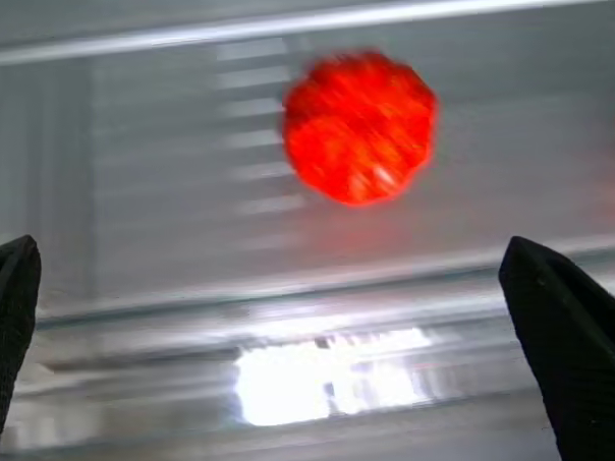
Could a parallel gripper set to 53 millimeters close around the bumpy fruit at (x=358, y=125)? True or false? False
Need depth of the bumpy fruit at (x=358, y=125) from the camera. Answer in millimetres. 356 millimeters
